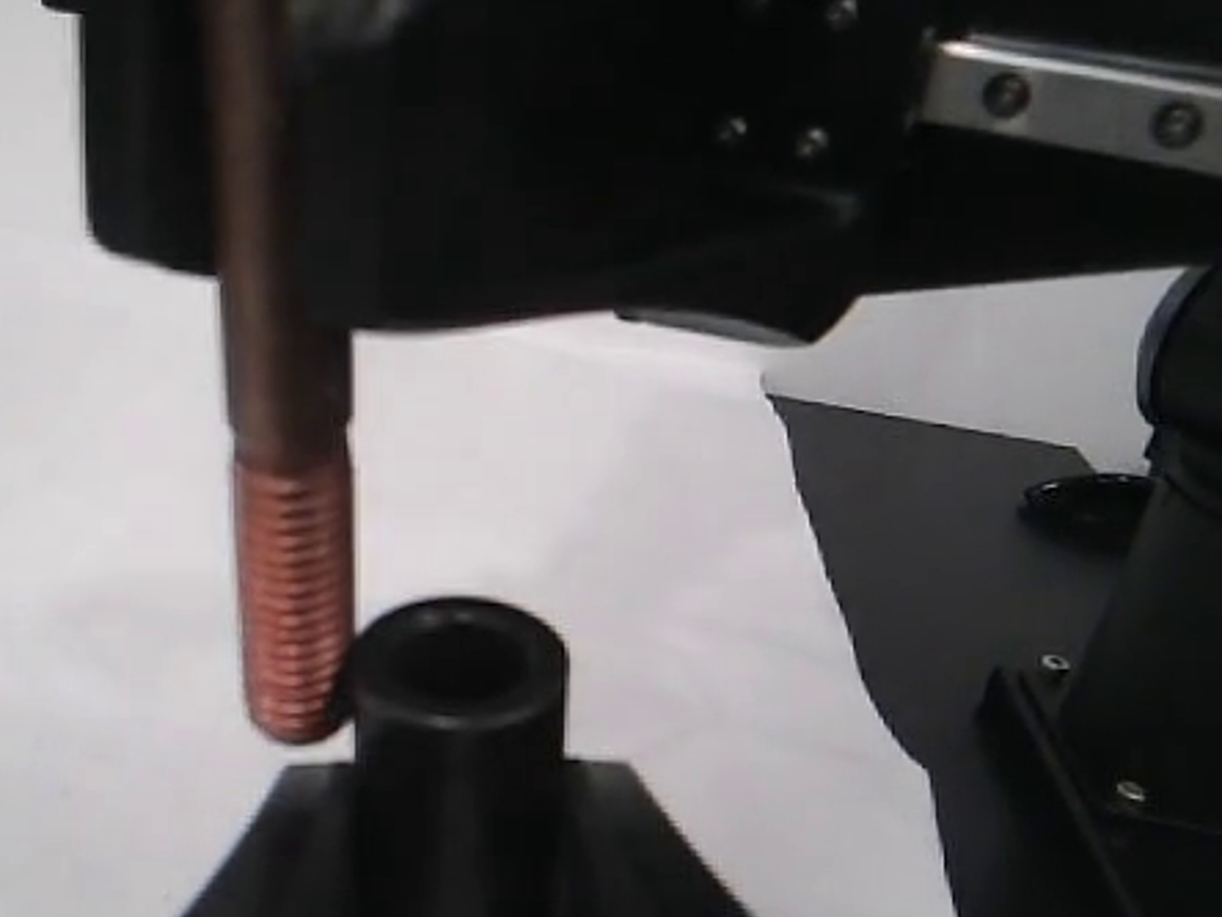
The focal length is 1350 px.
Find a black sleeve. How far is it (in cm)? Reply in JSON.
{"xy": [458, 838], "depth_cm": 10.6}
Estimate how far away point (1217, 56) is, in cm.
11.8
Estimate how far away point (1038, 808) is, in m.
0.386
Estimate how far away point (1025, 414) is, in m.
0.678
